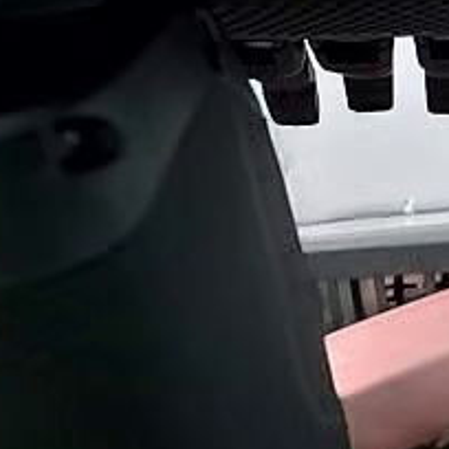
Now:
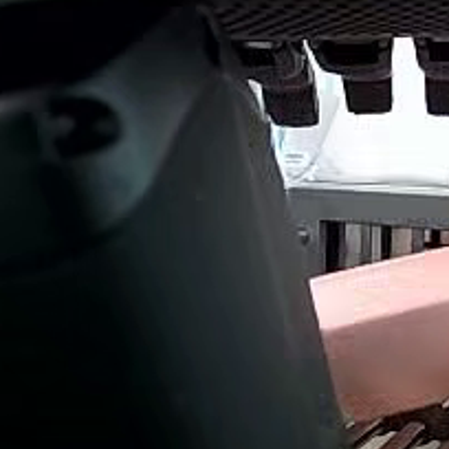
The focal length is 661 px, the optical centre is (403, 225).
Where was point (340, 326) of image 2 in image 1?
hidden
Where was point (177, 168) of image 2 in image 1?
on the gripper
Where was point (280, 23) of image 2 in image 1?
on the gripper
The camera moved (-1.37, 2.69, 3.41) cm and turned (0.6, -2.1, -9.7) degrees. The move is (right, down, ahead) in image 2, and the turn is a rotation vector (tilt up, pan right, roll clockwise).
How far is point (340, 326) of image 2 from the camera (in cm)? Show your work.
In image 1: hidden, so can't triangulate
Estimated depth ≈ 15.3 cm
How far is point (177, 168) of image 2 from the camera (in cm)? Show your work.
In image 1: it moves with the camera, so can't triangulate
Estimated depth ≈ 5.3 cm
